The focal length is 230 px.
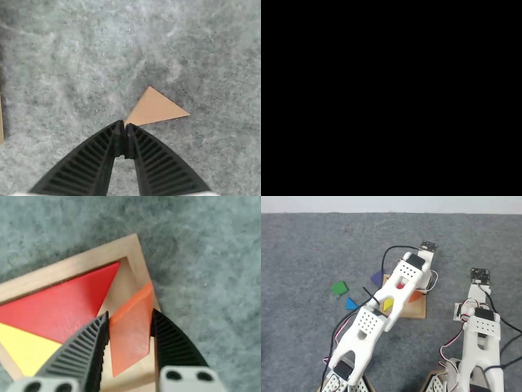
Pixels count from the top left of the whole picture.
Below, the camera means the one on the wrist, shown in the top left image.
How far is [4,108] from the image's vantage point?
15.9 centimetres

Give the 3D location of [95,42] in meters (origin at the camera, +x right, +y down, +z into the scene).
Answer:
(-0.024, -0.038, 0.155)

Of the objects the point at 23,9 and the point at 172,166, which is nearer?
the point at 172,166

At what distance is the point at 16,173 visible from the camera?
0.163 meters

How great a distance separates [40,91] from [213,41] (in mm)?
125

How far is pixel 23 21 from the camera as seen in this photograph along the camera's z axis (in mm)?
155

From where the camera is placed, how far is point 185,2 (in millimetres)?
152

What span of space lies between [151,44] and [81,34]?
0.049m

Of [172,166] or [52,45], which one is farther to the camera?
[52,45]

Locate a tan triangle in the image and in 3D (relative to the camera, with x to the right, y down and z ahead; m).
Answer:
(154, 107), at (0.016, 0.006, 0.150)

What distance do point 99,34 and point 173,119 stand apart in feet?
0.256

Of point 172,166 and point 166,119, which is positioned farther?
point 166,119

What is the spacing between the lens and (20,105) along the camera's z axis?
159 mm

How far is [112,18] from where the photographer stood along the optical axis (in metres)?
0.153

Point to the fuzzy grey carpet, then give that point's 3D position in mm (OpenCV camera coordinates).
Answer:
[226,33], at (66, -45, 154)

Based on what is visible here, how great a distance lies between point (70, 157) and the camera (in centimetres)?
9.7

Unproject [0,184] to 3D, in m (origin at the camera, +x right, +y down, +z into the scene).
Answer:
(-0.092, 0.061, 0.163)

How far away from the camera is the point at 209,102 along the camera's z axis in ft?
0.519

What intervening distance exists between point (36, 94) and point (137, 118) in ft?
0.235
